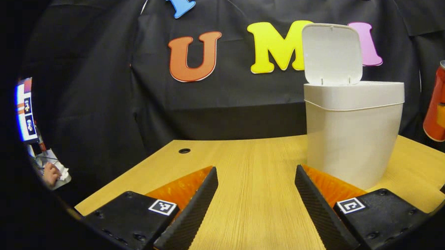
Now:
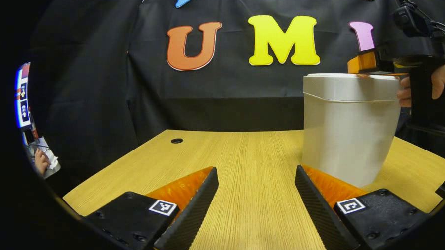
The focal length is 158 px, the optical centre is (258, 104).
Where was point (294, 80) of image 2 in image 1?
[296, 86]
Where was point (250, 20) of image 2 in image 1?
[249, 28]
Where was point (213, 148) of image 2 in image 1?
[220, 156]
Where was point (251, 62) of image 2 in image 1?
[253, 70]
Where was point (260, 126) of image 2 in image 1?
[266, 133]
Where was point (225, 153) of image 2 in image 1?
[232, 160]
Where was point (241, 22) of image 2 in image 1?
[240, 30]
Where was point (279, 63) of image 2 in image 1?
[281, 70]
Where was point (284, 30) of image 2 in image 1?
[283, 36]
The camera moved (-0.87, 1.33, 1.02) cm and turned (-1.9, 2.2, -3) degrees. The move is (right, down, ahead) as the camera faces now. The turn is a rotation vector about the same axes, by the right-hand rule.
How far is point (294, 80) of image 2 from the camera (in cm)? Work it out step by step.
Match in image 1: (296, 86)
Lens distortion: small
Corrected for the turn = (296, 86) rotated by (1.9, -2.2, 3) degrees = (291, 83)
Parallax in x = 291 - 294 = -3 px, too small to triangulate
Depth ≈ 68.7 cm
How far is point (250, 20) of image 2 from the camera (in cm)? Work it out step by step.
Match in image 1: (249, 28)
Lens distortion: too large to triangulate
Depth ≈ 65.9 cm
